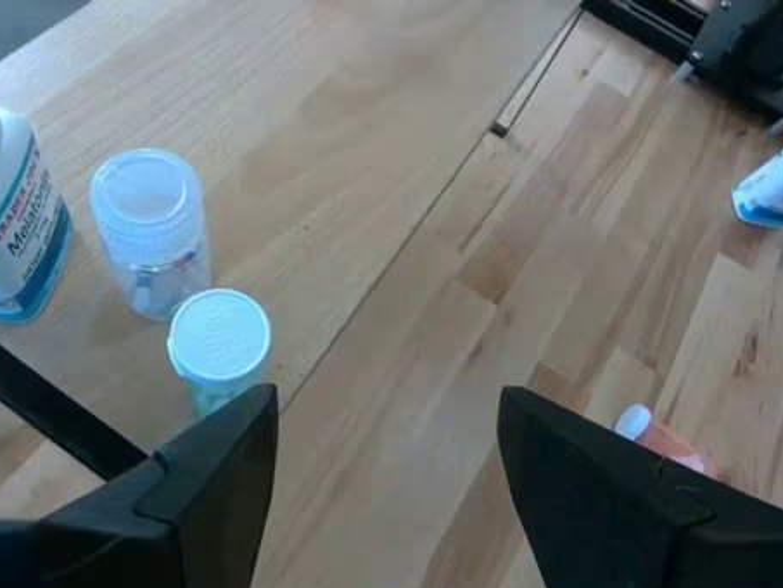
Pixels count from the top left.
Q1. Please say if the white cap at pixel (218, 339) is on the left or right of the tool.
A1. left

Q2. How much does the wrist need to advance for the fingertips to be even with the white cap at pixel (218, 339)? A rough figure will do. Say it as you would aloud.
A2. four centimetres

